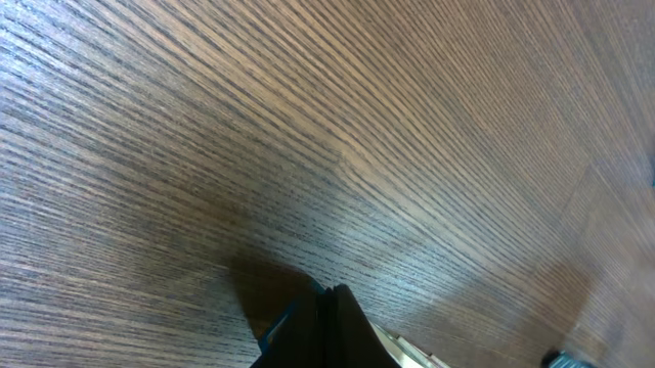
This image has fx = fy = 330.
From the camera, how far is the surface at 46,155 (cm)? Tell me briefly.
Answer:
The distance from the camera to the surface at 46,155 is 8 cm.
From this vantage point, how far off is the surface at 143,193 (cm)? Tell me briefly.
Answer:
The estimated depth of the surface at 143,193 from the camera is 9 cm.
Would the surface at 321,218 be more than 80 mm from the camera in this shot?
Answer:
yep
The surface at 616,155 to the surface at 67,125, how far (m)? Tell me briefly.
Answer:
Straight-line distance, the surface at 616,155 to the surface at 67,125: 0.30 m.
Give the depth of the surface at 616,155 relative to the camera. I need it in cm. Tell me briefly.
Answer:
In camera coordinates, the surface at 616,155 has a depth of 23 cm.
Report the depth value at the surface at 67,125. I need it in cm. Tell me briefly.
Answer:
Along the camera's viewing axis, the surface at 67,125 is 8 cm out.
